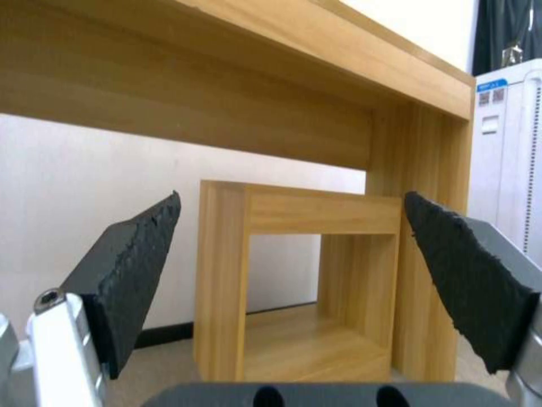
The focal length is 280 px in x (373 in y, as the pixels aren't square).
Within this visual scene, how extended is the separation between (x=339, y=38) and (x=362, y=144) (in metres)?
0.62

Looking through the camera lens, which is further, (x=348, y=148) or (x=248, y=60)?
(x=348, y=148)

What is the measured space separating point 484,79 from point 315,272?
3.868 ft

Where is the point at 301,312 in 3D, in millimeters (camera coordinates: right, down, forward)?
(121, 341, 1151)

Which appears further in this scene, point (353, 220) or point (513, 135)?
point (513, 135)

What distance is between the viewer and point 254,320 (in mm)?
1028

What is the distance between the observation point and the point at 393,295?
91.6 cm

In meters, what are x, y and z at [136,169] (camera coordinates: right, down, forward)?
(-0.476, -0.091, 0.955)

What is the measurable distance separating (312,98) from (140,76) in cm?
54.8

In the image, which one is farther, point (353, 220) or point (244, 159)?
point (244, 159)

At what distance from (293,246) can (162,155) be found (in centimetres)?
66.0

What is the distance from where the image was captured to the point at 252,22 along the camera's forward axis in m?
0.45

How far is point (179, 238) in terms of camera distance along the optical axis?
104.1 centimetres

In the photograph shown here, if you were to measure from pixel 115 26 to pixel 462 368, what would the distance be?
140.8 centimetres

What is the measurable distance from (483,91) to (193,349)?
1.70 meters

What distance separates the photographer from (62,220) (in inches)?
33.66

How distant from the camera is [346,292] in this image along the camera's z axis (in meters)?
1.09

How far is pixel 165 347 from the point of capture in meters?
1.00

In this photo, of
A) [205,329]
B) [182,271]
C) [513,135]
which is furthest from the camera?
[513,135]

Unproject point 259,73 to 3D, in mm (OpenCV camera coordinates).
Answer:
(-40, -303, 850)

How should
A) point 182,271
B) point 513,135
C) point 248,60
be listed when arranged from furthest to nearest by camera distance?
point 513,135, point 182,271, point 248,60

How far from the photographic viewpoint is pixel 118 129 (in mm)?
680

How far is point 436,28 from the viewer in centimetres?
184.5
